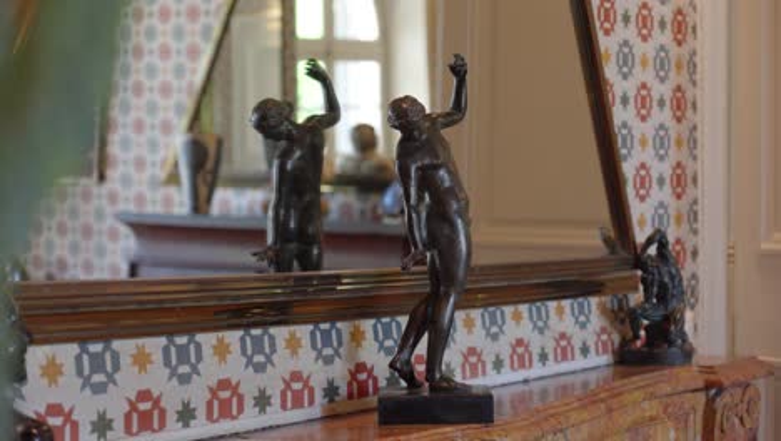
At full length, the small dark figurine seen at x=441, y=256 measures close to 0.36m.
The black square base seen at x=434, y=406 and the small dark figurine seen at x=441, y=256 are 0.15m apart.
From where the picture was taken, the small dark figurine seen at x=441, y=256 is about 1.91m away.
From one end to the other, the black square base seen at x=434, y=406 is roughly 0.11m.
